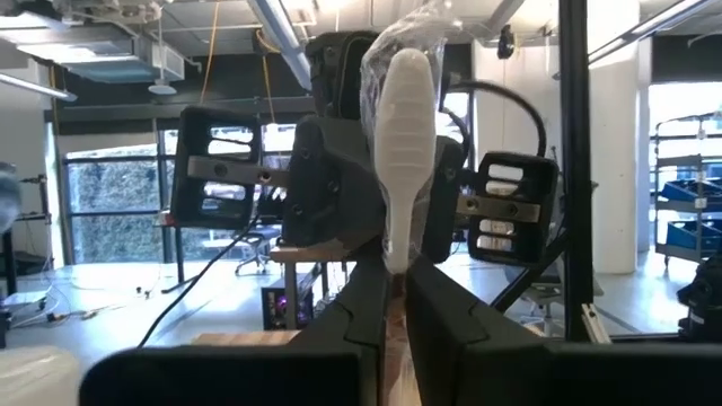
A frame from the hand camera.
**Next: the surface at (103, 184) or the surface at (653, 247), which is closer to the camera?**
The surface at (653, 247)

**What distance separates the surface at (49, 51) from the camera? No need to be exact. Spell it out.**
Three hundred seventy-five centimetres

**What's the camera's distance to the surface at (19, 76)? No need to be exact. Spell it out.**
Four hundred centimetres

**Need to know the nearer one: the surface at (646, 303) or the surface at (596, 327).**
The surface at (596, 327)

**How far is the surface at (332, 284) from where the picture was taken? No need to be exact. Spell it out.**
Two hundred ninety-two centimetres

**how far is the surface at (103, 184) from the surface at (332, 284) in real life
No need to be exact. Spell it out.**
Three hundred sixty-two centimetres

